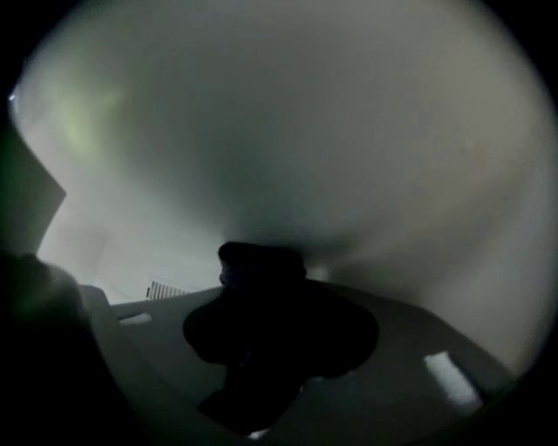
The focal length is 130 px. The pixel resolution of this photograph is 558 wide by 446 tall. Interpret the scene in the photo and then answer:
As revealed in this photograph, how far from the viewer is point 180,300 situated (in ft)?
0.190

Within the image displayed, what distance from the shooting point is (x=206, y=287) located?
0.113 meters

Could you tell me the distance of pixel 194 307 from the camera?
57mm

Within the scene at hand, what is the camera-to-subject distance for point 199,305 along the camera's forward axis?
60 mm
